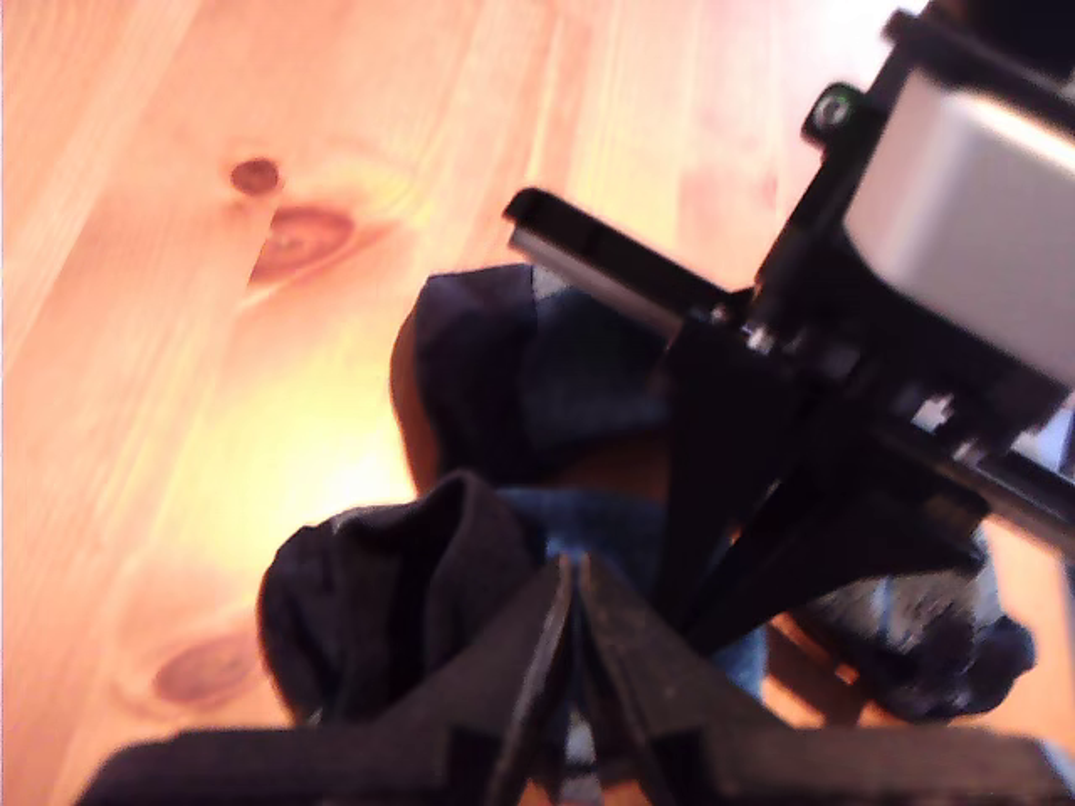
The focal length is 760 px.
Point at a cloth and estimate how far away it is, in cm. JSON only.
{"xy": [375, 595], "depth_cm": 17.9}
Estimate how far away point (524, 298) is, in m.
0.23
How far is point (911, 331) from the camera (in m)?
0.14
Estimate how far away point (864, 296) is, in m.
0.14
